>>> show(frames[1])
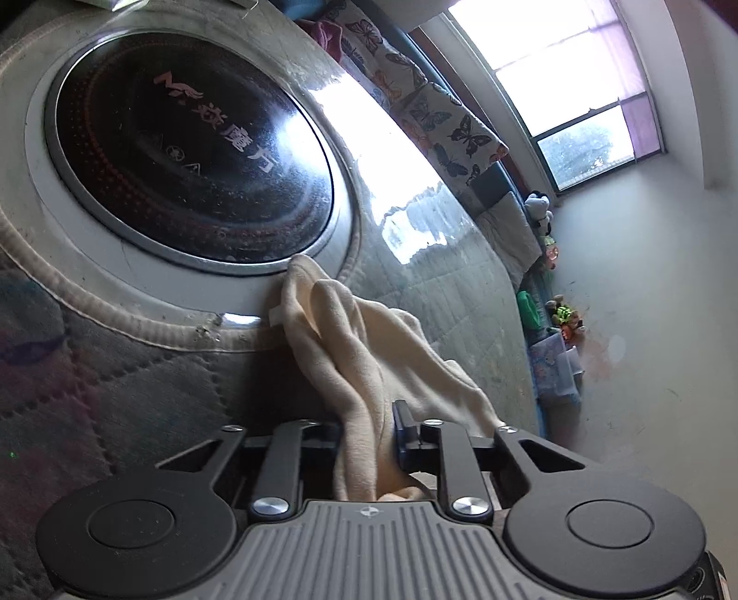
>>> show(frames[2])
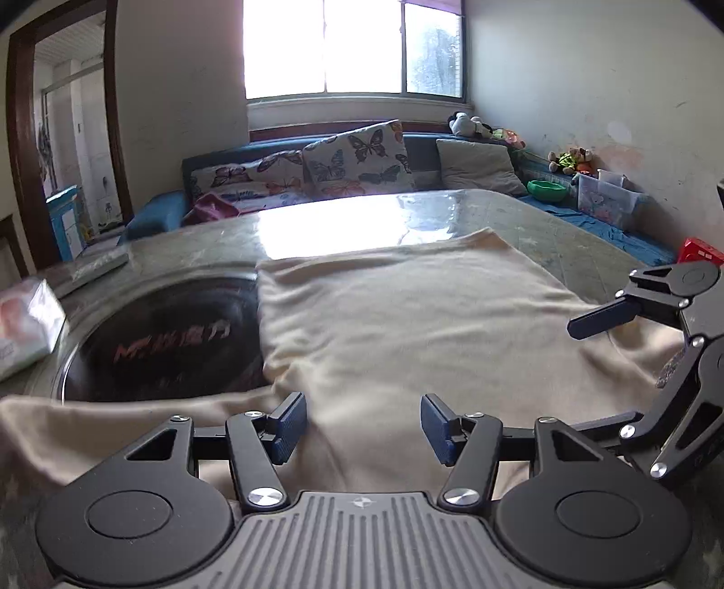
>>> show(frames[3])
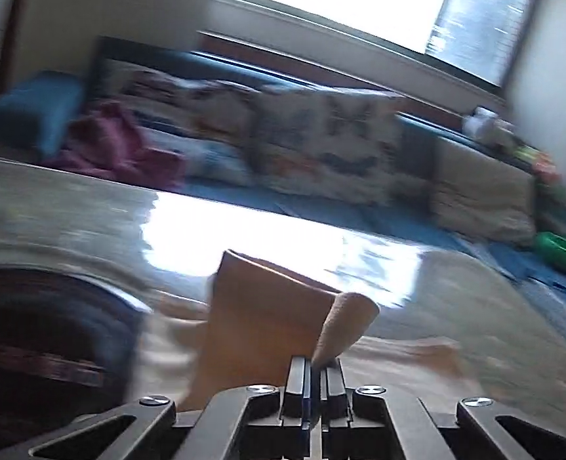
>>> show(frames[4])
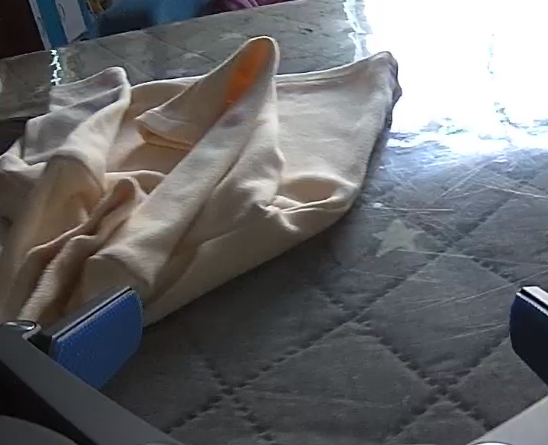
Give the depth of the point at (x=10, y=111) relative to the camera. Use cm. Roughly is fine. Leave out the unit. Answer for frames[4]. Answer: 53
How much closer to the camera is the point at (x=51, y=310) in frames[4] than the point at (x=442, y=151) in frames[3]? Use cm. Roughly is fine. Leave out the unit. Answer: 192
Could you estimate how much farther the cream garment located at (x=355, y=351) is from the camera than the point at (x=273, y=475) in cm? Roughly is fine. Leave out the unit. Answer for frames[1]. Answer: 8
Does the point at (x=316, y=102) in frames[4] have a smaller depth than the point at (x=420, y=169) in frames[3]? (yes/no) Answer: Yes.
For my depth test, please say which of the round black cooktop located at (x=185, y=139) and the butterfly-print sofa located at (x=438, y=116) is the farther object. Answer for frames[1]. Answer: butterfly-print sofa
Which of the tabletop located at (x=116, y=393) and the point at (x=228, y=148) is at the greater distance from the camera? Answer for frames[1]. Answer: point at (x=228, y=148)
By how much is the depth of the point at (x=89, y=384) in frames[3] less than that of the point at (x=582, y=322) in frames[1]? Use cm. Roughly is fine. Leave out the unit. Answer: 181
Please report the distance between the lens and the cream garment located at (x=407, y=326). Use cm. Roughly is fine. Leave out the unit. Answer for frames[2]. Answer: 24
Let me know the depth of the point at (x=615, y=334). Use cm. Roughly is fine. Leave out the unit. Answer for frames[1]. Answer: 189
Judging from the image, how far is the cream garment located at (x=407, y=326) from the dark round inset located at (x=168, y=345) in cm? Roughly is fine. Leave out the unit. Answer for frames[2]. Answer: 19
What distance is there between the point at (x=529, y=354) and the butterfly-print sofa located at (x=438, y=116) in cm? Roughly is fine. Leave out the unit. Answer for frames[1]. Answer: 150
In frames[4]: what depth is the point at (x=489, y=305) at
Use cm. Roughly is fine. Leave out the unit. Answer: 20
